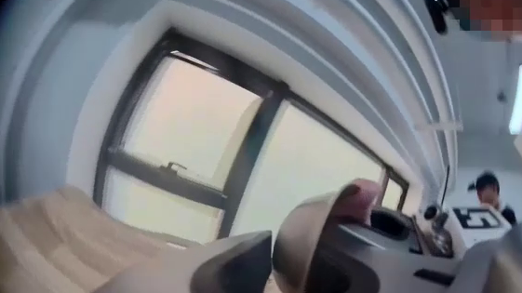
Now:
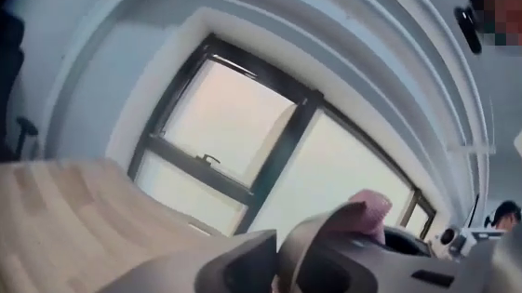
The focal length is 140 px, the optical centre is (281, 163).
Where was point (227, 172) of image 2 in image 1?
[196, 178]
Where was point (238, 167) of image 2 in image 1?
[207, 171]
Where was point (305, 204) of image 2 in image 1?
[282, 198]
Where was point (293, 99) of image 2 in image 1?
[258, 93]
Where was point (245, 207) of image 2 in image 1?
[221, 212]
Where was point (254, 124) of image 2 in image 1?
[219, 122]
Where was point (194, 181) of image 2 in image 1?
[163, 192]
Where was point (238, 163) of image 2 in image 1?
[206, 166]
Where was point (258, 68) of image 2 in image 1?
[220, 62]
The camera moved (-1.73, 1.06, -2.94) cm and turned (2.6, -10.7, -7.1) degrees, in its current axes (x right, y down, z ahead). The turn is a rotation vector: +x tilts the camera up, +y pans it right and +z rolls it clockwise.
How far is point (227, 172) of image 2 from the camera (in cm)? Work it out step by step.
Same point in image 1: (196, 178)
Lens distortion: too large to triangulate
Depth ≈ 94.0 cm
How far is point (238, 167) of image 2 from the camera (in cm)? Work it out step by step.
Same point in image 1: (207, 171)
Lens distortion: small
Corrected for the turn = (207, 171) rotated by (-2.6, 10.7, 7.1) degrees = (237, 170)
Parallax in y = 170 - 167 = 3 px, too small to triangulate
Depth ≈ 95.2 cm
